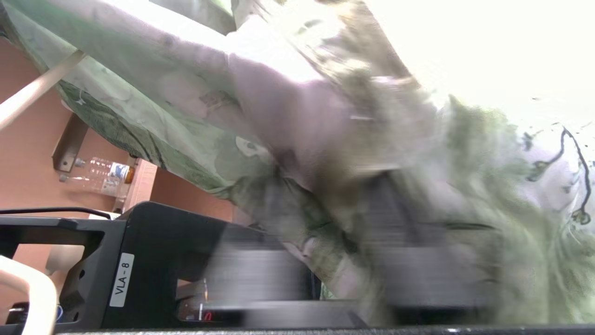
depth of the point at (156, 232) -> Approximately 26.9 cm.
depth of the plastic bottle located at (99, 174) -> Approximately 122.0 cm.
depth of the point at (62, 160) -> Approximately 124.1 cm.
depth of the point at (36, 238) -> Approximately 24.9 cm.
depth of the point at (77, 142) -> Approximately 131.4 cm.
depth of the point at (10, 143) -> Approximately 118.9 cm.
